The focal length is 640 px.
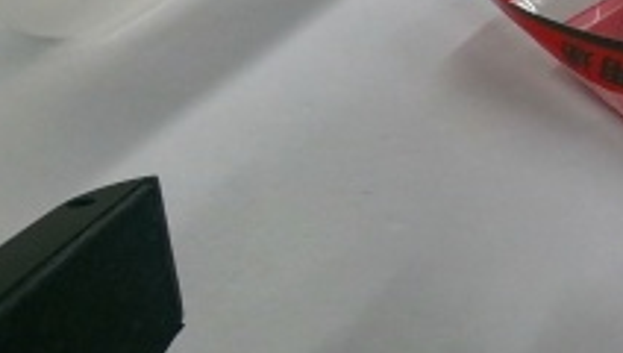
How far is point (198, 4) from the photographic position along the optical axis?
190 mm

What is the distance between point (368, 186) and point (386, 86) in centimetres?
2.8

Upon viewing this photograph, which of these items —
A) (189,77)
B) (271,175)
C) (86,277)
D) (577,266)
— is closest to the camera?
(86,277)

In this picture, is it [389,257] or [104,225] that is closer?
[104,225]

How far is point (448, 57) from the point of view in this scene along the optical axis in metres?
0.158

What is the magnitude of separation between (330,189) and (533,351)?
5.8cm

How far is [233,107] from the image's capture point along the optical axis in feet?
0.550

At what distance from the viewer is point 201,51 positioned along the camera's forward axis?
181 mm

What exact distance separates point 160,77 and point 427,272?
3.60 inches

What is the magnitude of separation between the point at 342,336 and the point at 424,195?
0.036 meters

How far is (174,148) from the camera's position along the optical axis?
6.54 inches

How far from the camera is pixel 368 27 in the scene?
0.169 m

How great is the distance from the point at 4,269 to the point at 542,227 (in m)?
0.097

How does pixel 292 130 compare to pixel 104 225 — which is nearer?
pixel 104 225

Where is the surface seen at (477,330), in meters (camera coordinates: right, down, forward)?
(0.033, 0.031, 0.121)

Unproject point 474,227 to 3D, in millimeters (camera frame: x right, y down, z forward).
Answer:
(35, 11, 133)

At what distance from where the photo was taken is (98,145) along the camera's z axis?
0.173 metres

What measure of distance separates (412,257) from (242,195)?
0.144ft

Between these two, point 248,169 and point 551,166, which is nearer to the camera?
point 551,166

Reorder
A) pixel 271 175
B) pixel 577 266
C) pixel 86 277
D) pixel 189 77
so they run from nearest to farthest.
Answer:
pixel 86 277
pixel 577 266
pixel 271 175
pixel 189 77

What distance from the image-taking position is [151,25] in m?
0.191

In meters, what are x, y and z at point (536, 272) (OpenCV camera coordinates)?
(0.046, 0.019, 0.124)

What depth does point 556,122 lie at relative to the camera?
140 millimetres
